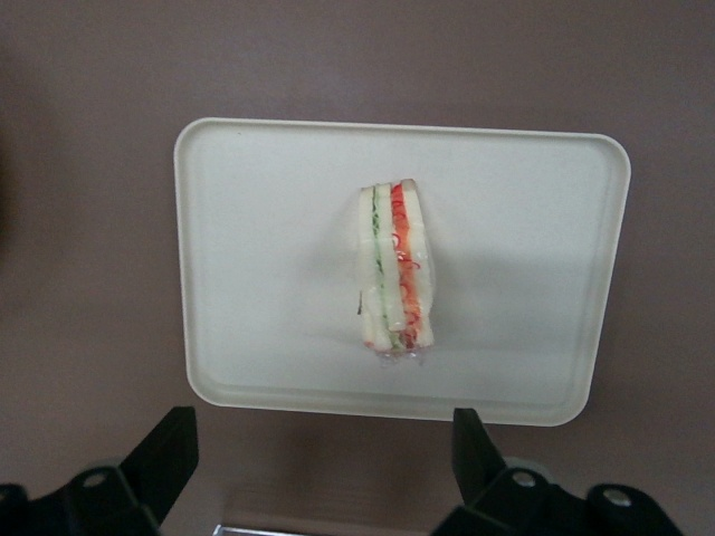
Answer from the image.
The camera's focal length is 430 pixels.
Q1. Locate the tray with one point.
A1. (257, 257)

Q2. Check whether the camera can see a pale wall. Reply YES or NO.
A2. NO

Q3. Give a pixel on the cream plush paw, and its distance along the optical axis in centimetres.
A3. cream plush paw not found

